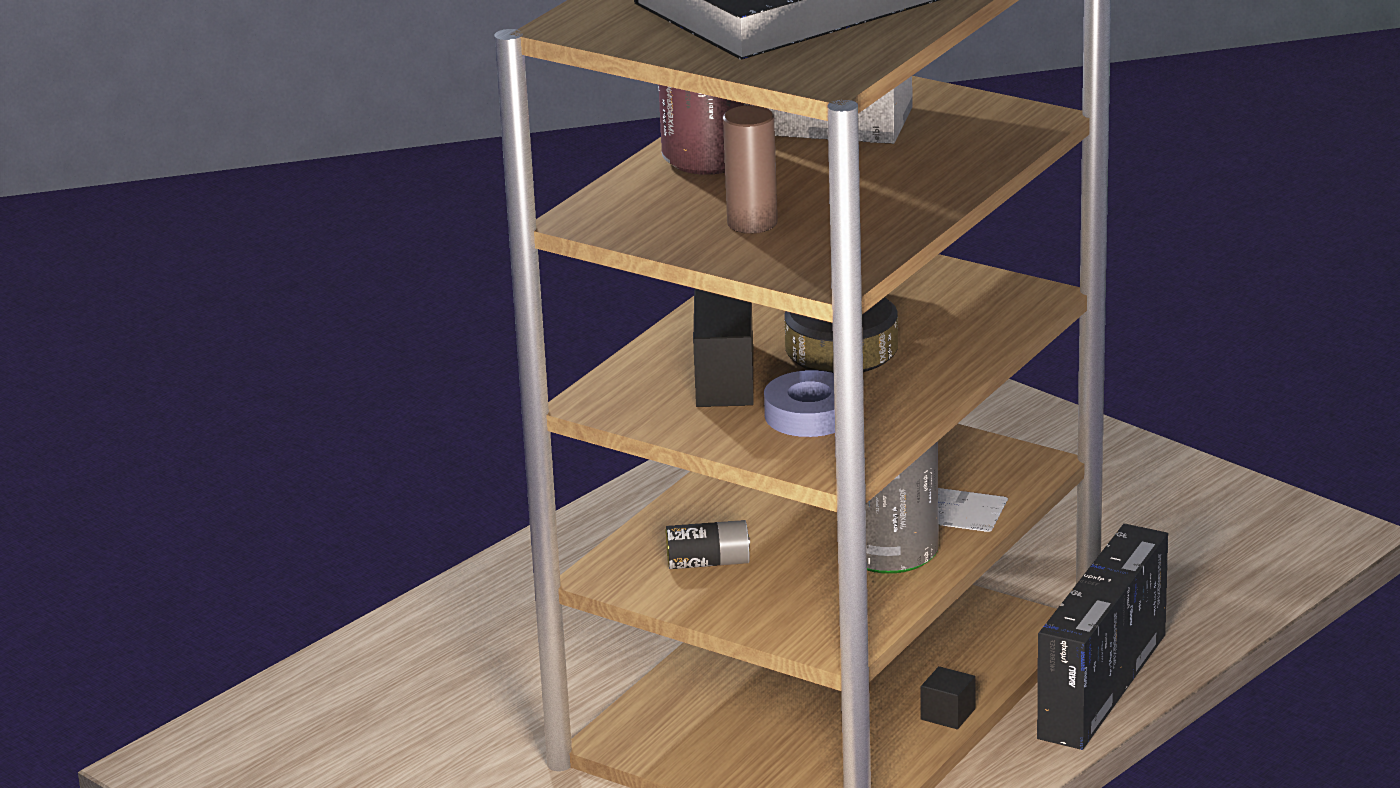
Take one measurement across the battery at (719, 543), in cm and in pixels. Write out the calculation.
Actual size ≈ 6.2 cm
Opposite edges: (667, 547), (749, 541)
Apparent size = √((749 − 667)² + (547 − 541)²) = 82 px
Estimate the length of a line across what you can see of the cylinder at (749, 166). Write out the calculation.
Actual size ≈ 9.1 cm
Opposite edges: (748, 105), (752, 233)
Apparent size = √((752 − 748)² + (233 − 105)²) = 128 px
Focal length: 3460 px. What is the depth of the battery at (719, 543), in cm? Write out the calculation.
Distance = focal length × actual size / apparent size = 3460 × 6.2 / 82 = 261.6 cm
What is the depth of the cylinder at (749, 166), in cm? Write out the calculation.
Distance = focal length × actual size / apparent size = 3460 × 9.1 / 128 = 246.0 cm
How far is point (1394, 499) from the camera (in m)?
4.782
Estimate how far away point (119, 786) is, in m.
2.682
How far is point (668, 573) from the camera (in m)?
2.617
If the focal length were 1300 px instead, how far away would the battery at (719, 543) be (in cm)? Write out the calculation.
Distance = focal length × actual size / apparent size = 1300 × 6.2 / 82 = 98.3 cm
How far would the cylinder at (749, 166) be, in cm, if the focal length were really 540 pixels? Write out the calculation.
Distance = focal length × actual size / apparent size = 540 × 9.1 / 128 = 38.4 cm
